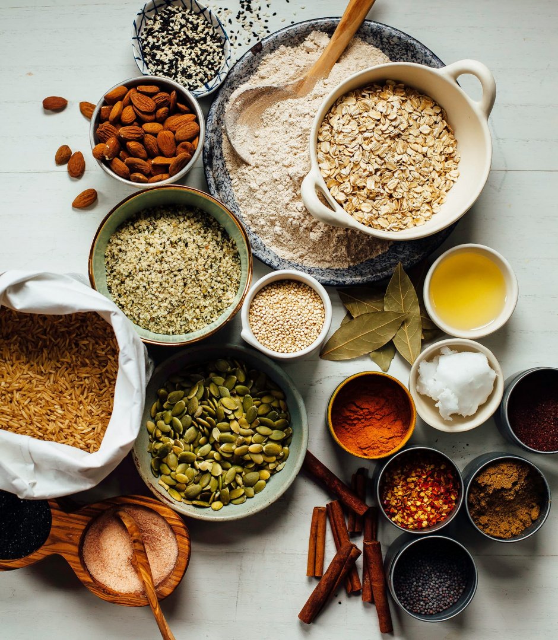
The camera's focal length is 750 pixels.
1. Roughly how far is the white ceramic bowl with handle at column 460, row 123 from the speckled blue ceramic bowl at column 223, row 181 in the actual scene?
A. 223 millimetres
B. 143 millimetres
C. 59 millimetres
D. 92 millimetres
A
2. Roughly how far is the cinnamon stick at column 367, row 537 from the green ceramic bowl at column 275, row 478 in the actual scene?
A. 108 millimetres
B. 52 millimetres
A
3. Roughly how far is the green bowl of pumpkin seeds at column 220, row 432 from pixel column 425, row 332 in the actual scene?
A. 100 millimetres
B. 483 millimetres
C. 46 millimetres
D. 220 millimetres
D
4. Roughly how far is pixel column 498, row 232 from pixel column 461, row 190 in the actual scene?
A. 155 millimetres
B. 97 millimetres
B
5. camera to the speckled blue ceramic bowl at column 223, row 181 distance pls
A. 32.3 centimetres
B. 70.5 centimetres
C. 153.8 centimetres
B
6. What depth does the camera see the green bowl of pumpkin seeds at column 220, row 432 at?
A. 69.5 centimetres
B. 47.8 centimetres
A
